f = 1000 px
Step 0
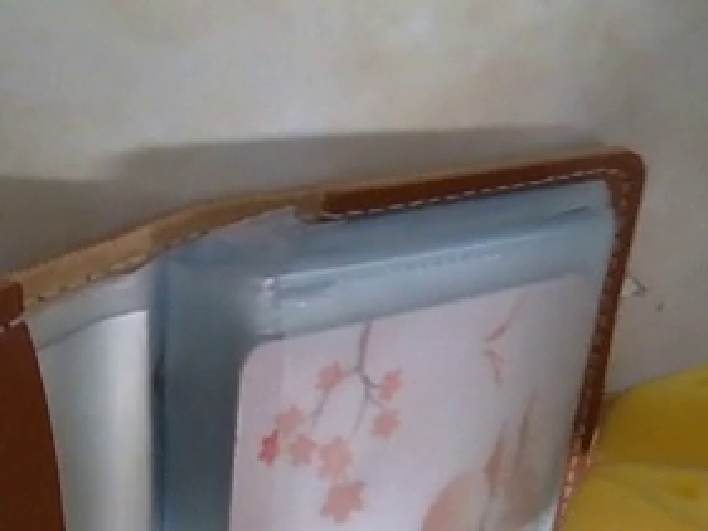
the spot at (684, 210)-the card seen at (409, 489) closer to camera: the card seen at (409, 489)
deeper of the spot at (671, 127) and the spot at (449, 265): the spot at (671, 127)
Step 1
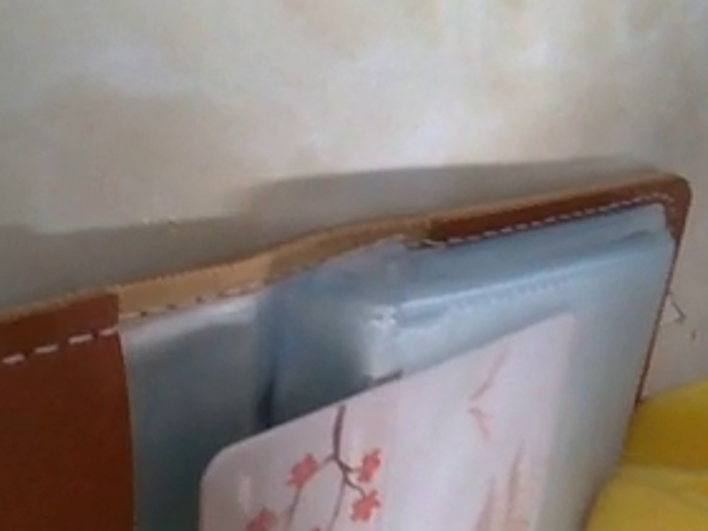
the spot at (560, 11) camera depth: 12 cm
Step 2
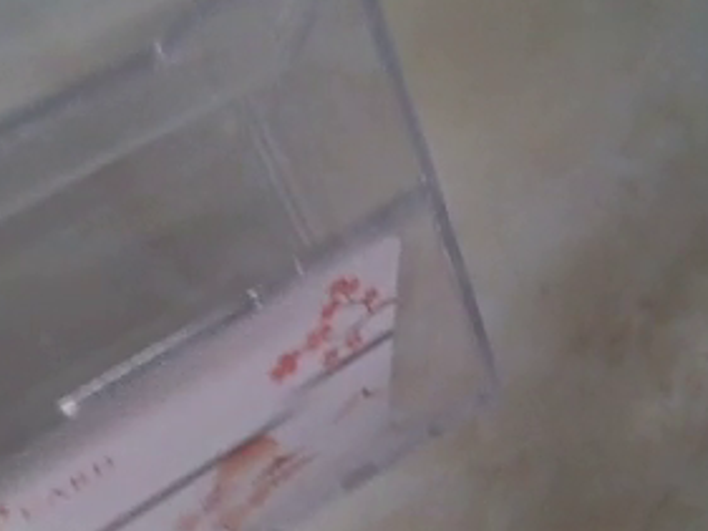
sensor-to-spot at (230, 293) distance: 18 cm
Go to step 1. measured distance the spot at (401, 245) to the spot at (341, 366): 2 cm
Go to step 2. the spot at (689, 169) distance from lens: 23 cm
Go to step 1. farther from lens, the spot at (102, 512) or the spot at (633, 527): the spot at (633, 527)
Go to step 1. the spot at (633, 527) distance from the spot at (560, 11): 7 cm
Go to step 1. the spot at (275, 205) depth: 10 cm
